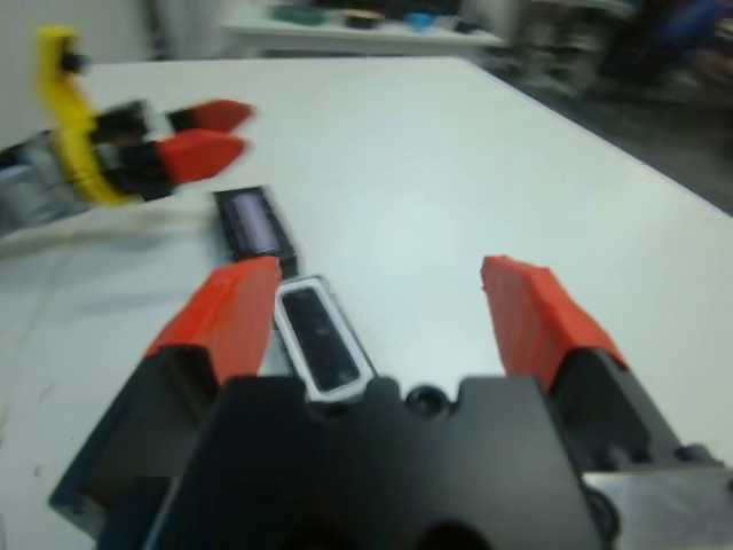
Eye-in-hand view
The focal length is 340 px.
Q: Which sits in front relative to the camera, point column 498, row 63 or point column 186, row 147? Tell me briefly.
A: Looks like point column 186, row 147.
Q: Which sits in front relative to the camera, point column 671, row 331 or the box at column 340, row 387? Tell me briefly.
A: Looks like the box at column 340, row 387.
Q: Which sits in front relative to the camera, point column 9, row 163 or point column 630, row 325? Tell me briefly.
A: Looks like point column 9, row 163.
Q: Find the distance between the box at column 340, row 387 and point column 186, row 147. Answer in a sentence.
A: It comes to 19.1 cm.
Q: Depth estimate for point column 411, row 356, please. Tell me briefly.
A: 25.0 cm from the camera.
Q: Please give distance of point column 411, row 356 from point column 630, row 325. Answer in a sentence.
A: That's roughly 20.6 cm.
